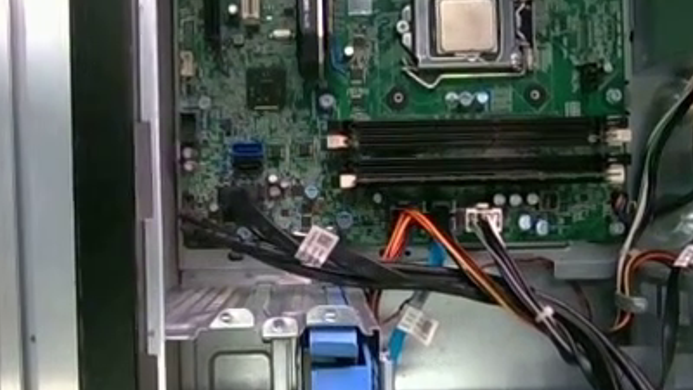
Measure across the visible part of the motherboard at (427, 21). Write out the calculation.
Actual size ~ 24.4 cm
Edges: (177, 24), (624, 20)
Size in pixels = sqrt((624 - 177)**2 + (24 - 20)**2) = 447 px
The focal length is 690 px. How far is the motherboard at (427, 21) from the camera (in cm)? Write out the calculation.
Distance from the camera = focal length * actual size / size in pixels = 690 * 24.4 / 447 = 37.7 cm
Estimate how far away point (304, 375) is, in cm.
23.9
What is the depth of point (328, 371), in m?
0.233
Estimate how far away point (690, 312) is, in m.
0.312
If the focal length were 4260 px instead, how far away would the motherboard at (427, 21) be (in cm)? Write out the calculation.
Distance from the camera = focal length * actual size / size in pixels = 4260 * 24.4 / 447 = 232.5 cm
